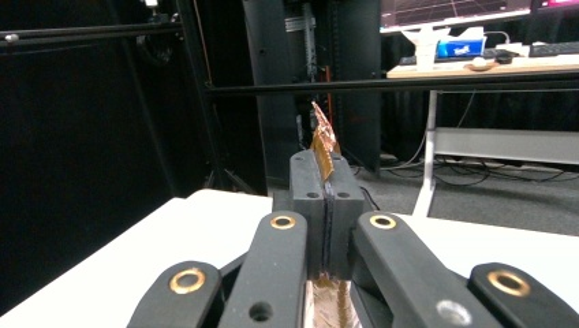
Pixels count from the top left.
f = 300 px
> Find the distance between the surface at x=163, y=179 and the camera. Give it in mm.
About 1364 mm
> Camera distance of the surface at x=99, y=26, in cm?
About 98.3 cm
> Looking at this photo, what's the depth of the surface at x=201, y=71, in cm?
About 135.2 cm
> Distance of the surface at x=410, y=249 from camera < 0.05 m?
No
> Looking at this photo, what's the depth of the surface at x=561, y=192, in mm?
About 1523 mm
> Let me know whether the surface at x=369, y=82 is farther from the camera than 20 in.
Yes
